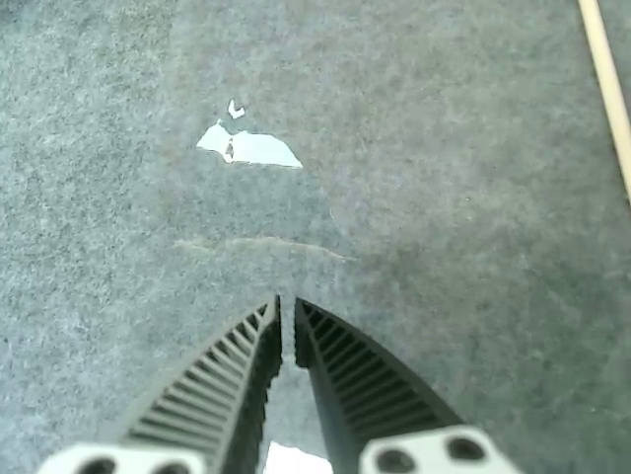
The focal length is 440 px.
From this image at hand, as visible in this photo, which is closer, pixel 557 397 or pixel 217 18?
pixel 557 397

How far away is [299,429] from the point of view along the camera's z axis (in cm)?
16.3

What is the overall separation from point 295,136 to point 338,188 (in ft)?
0.11

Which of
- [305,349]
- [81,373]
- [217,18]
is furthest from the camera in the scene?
[217,18]

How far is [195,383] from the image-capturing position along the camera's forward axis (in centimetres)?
9.7

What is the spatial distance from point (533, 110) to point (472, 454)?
141 mm

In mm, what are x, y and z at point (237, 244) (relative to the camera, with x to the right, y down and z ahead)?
(-33, 3, 191)

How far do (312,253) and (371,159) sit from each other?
46 mm

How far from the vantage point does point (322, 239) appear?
180mm

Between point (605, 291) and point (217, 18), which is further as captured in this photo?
point (217, 18)

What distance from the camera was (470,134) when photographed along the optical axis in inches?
6.88

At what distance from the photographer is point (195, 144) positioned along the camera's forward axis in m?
0.21

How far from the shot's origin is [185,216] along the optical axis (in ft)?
0.66

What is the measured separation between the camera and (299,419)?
164mm

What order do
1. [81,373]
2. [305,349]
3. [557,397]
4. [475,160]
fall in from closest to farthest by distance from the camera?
[305,349] < [557,397] < [475,160] < [81,373]

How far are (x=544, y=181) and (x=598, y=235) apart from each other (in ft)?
0.09

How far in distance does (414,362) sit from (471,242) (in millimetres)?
49

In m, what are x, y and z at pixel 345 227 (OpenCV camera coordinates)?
(0.013, -0.004, 0.179)

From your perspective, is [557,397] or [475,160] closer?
[557,397]

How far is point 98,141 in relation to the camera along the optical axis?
22.7 cm

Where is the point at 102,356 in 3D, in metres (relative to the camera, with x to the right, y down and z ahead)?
(-0.092, 0.051, 0.195)

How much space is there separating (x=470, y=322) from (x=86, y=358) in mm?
162

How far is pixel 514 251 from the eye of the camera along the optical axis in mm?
160
